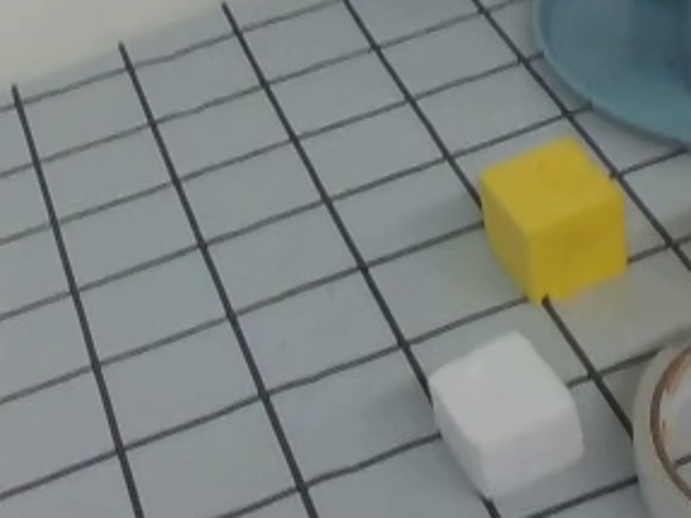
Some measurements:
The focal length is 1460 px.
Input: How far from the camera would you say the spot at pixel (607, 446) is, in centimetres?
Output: Around 43.2cm.
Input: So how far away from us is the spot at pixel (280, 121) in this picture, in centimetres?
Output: It's 57.6cm away.
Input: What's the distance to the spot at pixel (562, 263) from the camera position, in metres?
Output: The depth is 0.469m.
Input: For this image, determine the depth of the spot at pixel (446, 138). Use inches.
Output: About 21.8in from the camera.
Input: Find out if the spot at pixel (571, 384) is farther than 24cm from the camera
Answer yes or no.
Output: Yes.
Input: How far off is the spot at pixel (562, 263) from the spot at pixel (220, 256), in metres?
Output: 0.126m
